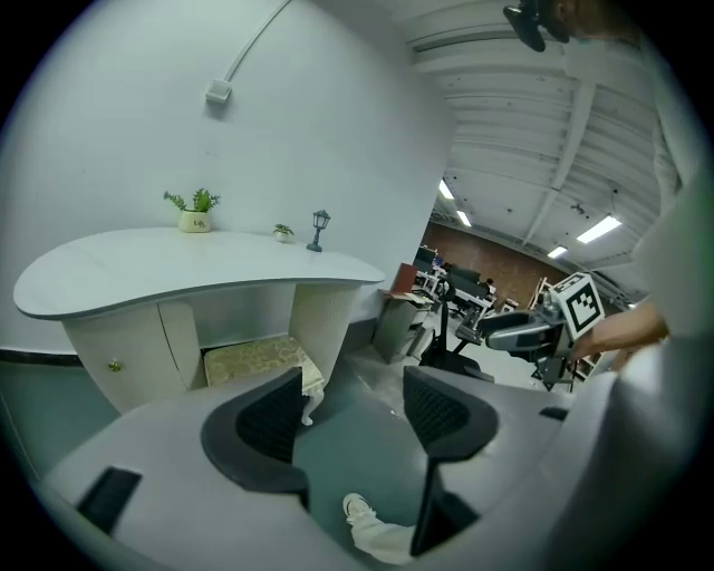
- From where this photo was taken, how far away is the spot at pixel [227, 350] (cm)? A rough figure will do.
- About 49 cm.
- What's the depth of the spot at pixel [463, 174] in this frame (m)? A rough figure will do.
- About 2.64 m.
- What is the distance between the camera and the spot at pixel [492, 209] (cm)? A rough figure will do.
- About 339 cm.
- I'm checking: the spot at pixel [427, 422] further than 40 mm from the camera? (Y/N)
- Y.
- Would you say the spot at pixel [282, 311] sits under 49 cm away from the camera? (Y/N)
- N.
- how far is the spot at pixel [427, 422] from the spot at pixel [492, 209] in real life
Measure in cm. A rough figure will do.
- About 513 cm.
